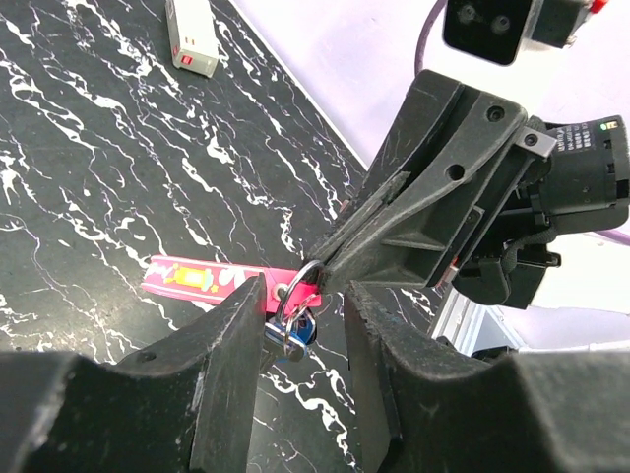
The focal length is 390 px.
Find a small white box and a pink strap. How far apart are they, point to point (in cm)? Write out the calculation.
Small white box: pixel (189, 17), depth ≈ 52.6 cm
Pink strap: pixel (178, 278), depth ≈ 19.5 cm
Difference across the image ≈ 33.9 cm
Depth difference = 52.6 - 19.5 = 33.1 cm
Straight-line distance = √(difference across the image² + depth difference²) = √(33.9² + 33.1²) = 47.4 cm
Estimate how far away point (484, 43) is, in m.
0.193
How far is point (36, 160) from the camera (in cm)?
37.6
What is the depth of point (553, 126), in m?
0.252
